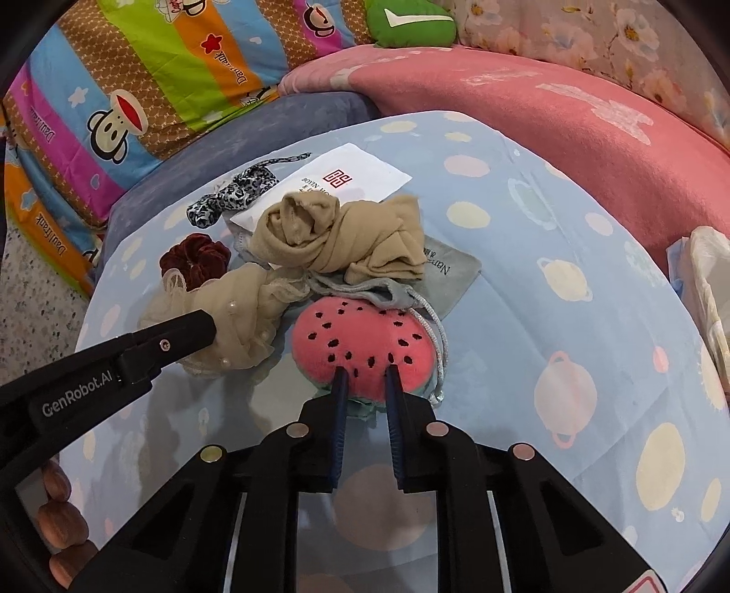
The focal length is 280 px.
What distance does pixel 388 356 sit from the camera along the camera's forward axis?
4.85 inches

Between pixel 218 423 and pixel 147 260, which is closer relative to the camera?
pixel 218 423

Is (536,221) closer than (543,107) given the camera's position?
Yes

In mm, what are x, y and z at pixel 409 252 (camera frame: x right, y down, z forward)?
(20, -25, 130)

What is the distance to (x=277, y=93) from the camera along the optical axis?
2.409ft

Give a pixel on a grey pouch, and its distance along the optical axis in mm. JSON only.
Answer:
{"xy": [452, 273], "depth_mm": 170}

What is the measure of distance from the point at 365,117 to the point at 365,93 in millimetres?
65

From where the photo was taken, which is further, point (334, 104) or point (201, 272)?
point (334, 104)

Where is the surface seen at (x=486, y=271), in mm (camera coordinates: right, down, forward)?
(77, -23, 171)

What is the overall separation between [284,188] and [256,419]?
0.152m

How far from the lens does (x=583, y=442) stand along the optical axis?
10.1 cm

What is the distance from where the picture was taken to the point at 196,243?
0.215 meters

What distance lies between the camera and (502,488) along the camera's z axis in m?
0.063

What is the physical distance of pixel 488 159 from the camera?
0.816 ft

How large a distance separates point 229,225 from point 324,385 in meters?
0.144

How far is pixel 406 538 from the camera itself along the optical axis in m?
0.098

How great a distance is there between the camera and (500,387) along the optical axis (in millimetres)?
130

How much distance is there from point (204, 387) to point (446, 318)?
0.163 metres
